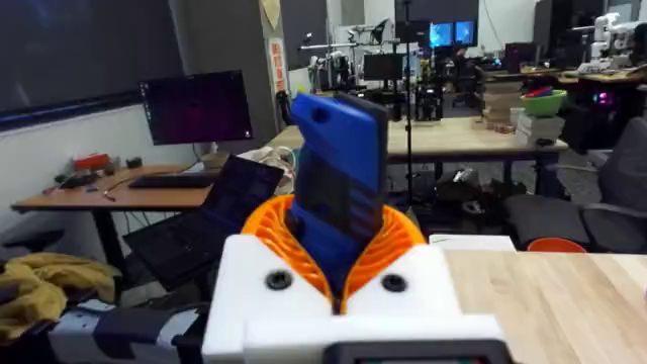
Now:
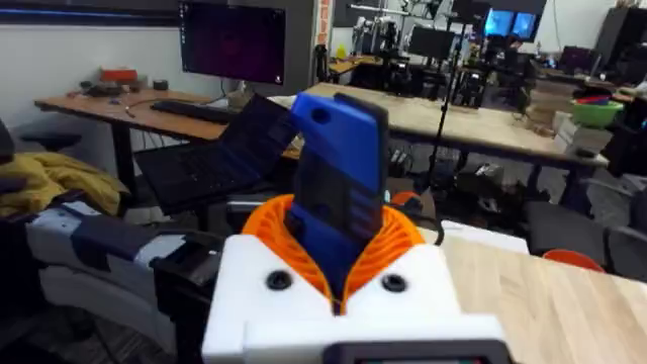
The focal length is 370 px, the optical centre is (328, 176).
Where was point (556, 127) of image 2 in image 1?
[514, 123]
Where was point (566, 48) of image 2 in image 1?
[507, 45]
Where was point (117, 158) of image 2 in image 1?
[103, 244]
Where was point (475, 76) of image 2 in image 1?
[430, 91]
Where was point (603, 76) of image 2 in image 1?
[547, 64]
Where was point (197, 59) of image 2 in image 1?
[165, 131]
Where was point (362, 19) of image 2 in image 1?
[314, 58]
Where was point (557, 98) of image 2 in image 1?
[507, 97]
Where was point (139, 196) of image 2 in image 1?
[131, 276]
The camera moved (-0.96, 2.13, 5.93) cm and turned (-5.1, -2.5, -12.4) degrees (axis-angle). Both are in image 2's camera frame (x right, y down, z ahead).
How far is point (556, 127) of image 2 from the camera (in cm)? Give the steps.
In image 1: (514, 123)
Lens distortion: small
With the camera's turn undone = (514, 123) rotated by (5.1, 2.5, 12.4) degrees = (548, 132)
Disparity in x = 548 − 556 = -8 px, too small to triangulate
Depth ≈ 215.9 cm
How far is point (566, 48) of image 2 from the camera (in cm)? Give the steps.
In image 1: (507, 45)
Lens distortion: small
With the camera's turn undone = (507, 45) rotated by (5.1, 2.5, 12.4) degrees = (563, 50)
Disparity in x = 563 − 566 = -3 px, too small to triangulate
Depth ≈ 562.1 cm
